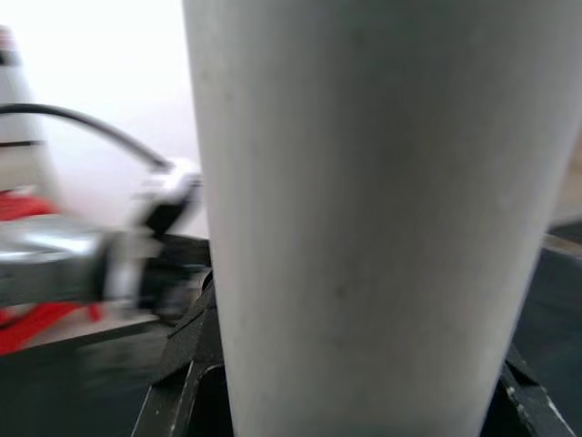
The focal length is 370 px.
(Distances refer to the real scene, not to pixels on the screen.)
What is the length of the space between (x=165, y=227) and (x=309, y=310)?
0.192 m

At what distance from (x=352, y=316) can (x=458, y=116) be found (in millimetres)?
28

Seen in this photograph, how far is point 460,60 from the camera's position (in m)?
0.039

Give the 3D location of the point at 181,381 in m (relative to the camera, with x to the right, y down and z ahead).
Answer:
(-0.019, 0.028, 0.062)

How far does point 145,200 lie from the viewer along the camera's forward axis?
22.2 cm

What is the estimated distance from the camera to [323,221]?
4.6cm

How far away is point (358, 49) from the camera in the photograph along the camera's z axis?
0.130 feet

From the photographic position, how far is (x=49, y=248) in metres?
0.230

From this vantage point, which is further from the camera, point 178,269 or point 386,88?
point 178,269

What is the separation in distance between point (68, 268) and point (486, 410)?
0.792ft

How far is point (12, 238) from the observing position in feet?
0.741

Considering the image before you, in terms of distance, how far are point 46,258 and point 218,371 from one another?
219 mm

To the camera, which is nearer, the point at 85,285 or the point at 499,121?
the point at 499,121

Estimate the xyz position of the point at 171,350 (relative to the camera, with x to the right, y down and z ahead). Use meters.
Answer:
(-0.023, 0.026, 0.070)

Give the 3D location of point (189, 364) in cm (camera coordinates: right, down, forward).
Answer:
(-1.8, 2.6, 6.3)

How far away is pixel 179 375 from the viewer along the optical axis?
62 millimetres

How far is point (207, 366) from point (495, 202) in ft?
0.165

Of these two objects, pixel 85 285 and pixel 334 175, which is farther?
pixel 85 285

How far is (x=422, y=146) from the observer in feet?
0.138

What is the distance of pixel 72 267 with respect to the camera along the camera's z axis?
0.230m

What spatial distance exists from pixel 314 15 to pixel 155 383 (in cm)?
6.1
